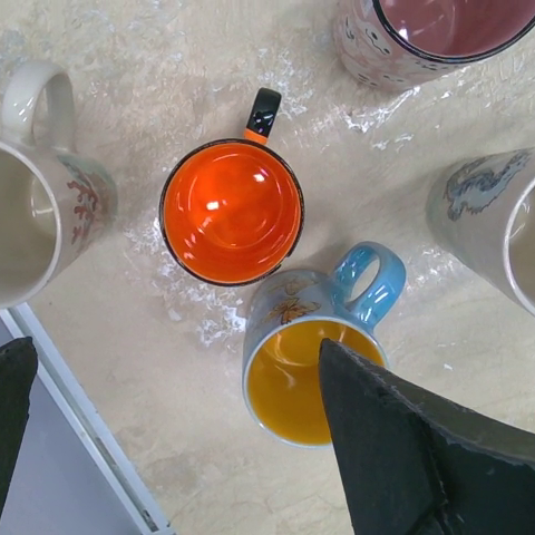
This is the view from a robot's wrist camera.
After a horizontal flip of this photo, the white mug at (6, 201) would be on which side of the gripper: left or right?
Right.
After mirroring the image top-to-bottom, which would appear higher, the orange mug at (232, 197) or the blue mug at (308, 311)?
The blue mug.
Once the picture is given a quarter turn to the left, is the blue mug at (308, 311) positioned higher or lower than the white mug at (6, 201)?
Higher.
